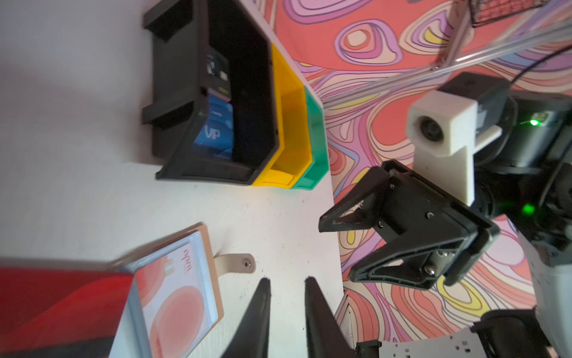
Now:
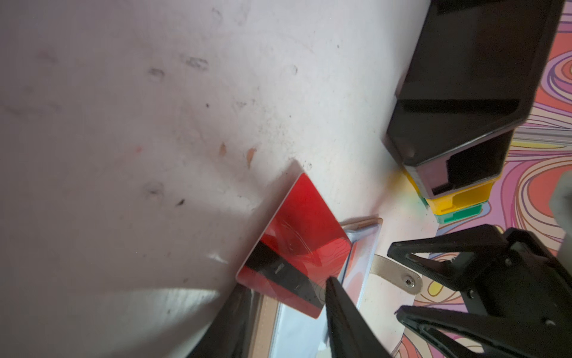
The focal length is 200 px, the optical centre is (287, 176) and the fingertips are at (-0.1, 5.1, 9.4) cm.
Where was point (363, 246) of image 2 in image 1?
[171, 264]
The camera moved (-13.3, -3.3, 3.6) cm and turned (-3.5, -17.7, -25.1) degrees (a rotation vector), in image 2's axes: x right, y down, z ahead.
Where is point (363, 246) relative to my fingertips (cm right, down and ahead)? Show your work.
Same point in image 1: (171, 264)
Lens distortion: small
Without the rotation = (171, 264) rotated by (3.5, 17.7, 25.1) degrees = (224, 203)
Parallax in x = 224 − 363 = -139 px
Pixels from centre = 224 − 287 = -63 px
Depth = (focal length × move right − pixels from centre × move ahead) / parallax = (200 × (-13.3) − (-63) × 3.6) / (-139) = (-2660 − (-226.8)) / (-139) = -2433.2 / (-139) = 17.5 cm
Right of the camera ≈ 6.6 cm
Down from the camera ≈ 5.8 cm
Offset = (right, down, depth) − fingertips = (6.6, 5.8, 17.5) − (-0.1, 5.1, 9.4) = (6.7, 0.7, 8.1) cm
Between the fingers? no
